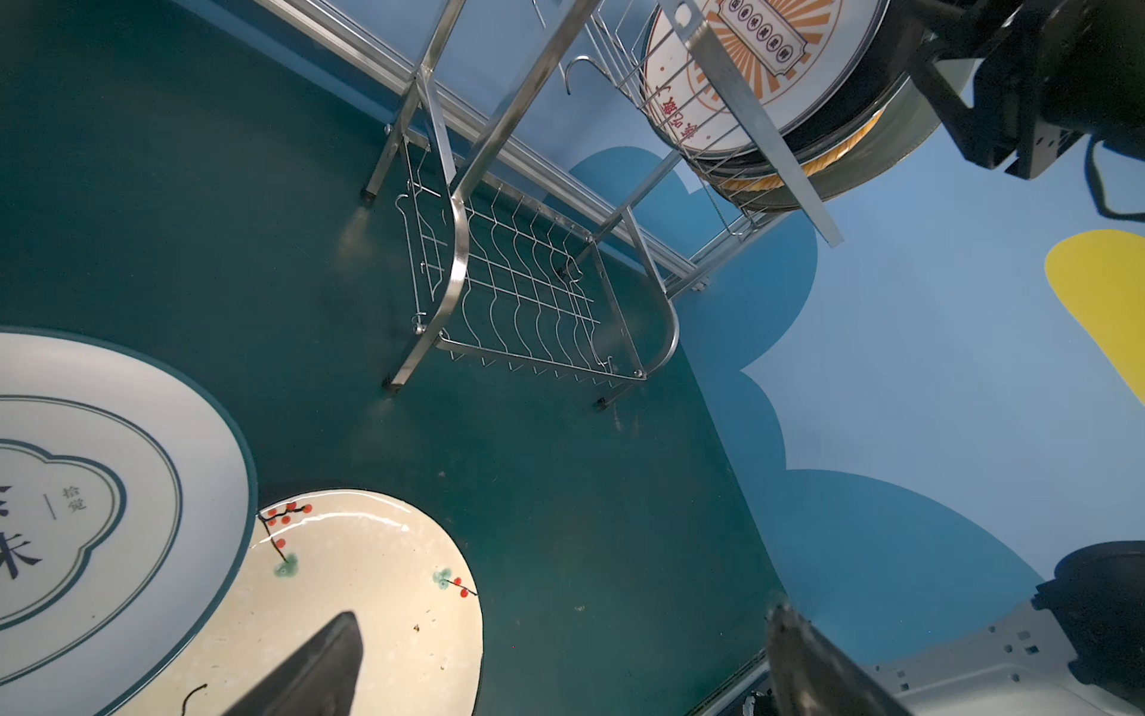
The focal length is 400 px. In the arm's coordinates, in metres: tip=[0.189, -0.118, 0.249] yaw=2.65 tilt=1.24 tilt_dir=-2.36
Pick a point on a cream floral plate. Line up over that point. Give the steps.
Cream floral plate: at (343, 550)
Going straight down, the gripper lands at: (296, 689)
Error right in the picture ~ 0.000 m
Error up in the picture ~ 0.072 m
Picture right, in the arm's axes = (cos(yaw), sin(yaw)) = (cos(2.65), sin(2.65)) = (-0.882, 0.472)
Picture up, in the arm's axes = (-sin(yaw), cos(yaw)) = (-0.472, -0.882)
Move = error right * picture right + error up * picture up = 0.000 * (-0.882, 0.472) + 0.072 * (-0.472, -0.882) = (-0.034, -0.064) m
Target = tip + move = (0.189, -0.118) + (-0.034, -0.064) = (0.155, -0.182) m
Length of the move = sqrt((-0.034)**2 + (-0.064)**2) = 0.072 m
Lined up before the move (within 0.02 m)? 0.072 >= 0.02, so no
